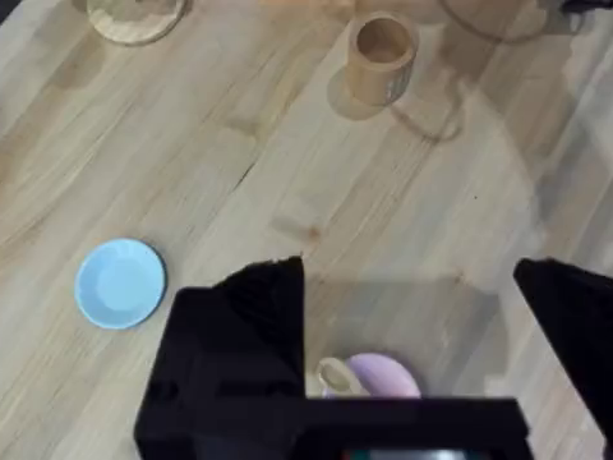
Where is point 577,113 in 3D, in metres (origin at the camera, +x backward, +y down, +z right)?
(-0.426, -0.107, 0.248)

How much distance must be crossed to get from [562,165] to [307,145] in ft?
0.753

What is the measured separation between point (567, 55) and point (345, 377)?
361 millimetres

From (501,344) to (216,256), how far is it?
0.830 feet

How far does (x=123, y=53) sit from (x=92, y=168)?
0.405 feet

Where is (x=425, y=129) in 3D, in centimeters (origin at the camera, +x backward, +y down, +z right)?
(-43.1, -9.3, 11.0)

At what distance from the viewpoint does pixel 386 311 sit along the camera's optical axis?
1.295 ft

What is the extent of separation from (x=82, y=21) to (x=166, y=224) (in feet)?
0.789

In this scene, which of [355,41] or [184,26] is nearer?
[355,41]

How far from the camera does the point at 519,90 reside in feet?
1.426

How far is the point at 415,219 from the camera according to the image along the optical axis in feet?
1.351

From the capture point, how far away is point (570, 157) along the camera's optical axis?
41.7cm

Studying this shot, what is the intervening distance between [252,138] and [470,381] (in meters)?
0.286

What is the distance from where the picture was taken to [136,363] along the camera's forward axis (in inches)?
15.58

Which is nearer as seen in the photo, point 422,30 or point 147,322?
point 147,322

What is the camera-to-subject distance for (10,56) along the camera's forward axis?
0.474m

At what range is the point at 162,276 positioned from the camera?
0.403 metres

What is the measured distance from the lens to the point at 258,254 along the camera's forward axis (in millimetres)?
412

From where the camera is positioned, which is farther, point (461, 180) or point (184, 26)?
point (184, 26)

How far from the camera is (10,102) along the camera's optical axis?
0.462m

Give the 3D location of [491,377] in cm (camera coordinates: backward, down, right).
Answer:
(-37.8, 12.0, 15.0)
